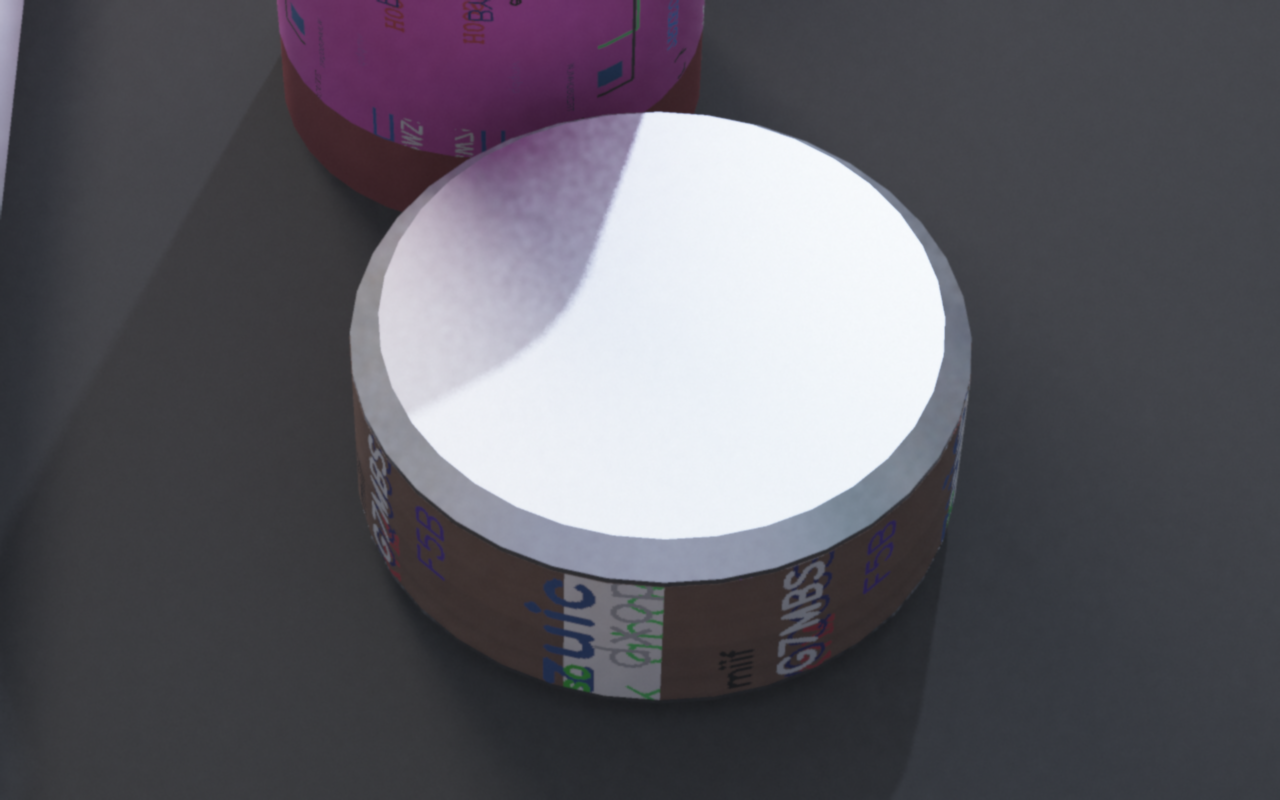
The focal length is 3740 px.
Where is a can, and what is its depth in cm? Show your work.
Position in the image: (658, 405)
Edge pixels: (355, 425), (968, 389)
Size in the image = √((968 - 355)² + (425 - 389)²) = 614 px
True size ≈ 8.3 cm
Depth = focal length × true size / size in the image = 3740 × 8.3 / 614 = 50.6 cm
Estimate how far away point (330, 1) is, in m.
0.542
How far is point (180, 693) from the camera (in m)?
0.509
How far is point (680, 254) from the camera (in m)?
0.515
